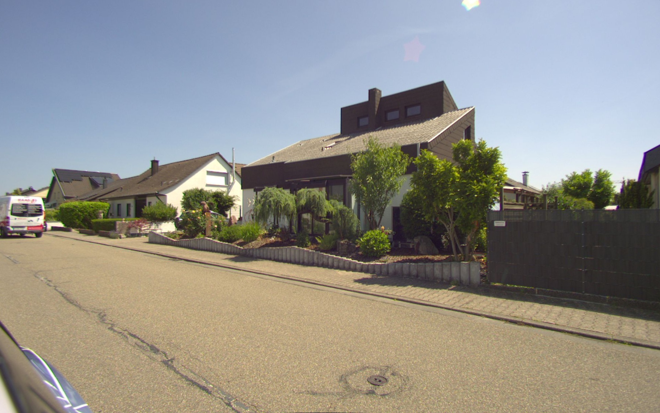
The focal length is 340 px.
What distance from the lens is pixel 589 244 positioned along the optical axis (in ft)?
18.9

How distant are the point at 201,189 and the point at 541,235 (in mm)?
28263

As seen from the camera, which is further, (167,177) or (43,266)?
(167,177)

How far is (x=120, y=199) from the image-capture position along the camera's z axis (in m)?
33.8

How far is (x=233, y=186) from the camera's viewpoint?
32.6 metres

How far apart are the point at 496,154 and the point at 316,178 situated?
993 cm

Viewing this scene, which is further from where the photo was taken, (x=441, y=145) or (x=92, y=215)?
(x=92, y=215)

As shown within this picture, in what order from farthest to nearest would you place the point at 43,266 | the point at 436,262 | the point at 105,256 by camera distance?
1. the point at 105,256
2. the point at 43,266
3. the point at 436,262

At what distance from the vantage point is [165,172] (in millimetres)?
35670

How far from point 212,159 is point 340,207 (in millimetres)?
21838

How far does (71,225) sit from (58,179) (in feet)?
129

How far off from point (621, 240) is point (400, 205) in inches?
238

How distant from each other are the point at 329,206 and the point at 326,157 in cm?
445

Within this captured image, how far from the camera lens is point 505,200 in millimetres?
7748

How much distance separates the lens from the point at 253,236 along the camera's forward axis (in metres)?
13.6

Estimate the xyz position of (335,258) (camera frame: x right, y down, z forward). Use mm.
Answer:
(285, 1434, 9438)

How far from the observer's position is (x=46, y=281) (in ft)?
25.0

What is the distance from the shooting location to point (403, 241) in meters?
12.1

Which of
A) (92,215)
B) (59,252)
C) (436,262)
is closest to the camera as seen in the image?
(436,262)

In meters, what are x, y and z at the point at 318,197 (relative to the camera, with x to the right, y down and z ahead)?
(-0.21, -0.27, 11.93)

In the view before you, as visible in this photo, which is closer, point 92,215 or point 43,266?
point 43,266

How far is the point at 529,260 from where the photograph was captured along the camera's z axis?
634 centimetres

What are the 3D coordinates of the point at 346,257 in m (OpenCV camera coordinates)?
(0.65, 1.50, 10.19)
